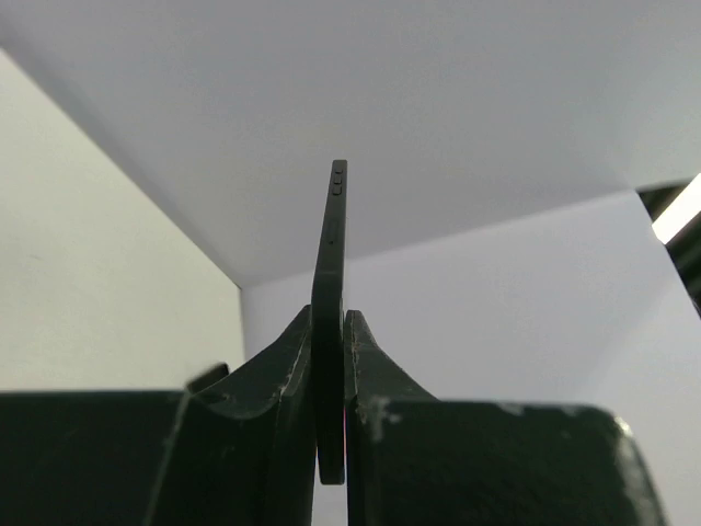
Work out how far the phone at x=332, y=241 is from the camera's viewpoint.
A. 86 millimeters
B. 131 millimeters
B.
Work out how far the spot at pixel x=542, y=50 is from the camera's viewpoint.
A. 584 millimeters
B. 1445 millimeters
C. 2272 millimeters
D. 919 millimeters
A.
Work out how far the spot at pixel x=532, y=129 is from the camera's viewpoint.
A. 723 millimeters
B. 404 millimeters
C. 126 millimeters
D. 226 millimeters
A.
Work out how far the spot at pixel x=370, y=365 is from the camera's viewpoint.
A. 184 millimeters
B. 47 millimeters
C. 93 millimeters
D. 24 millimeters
C.
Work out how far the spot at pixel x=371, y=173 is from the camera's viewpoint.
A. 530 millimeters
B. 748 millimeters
B.
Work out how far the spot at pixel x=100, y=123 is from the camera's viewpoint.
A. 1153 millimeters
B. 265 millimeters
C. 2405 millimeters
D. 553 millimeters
D.
